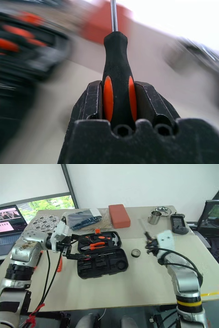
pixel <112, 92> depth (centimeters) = 8.3
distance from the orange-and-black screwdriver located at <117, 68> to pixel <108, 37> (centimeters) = 3.6
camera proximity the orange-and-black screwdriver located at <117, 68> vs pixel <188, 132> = pixel <188, 132>
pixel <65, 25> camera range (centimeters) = 34.3
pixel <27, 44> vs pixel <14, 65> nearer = pixel <14, 65>
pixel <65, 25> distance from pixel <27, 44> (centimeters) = 12.6
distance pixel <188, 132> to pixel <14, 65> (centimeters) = 24.1
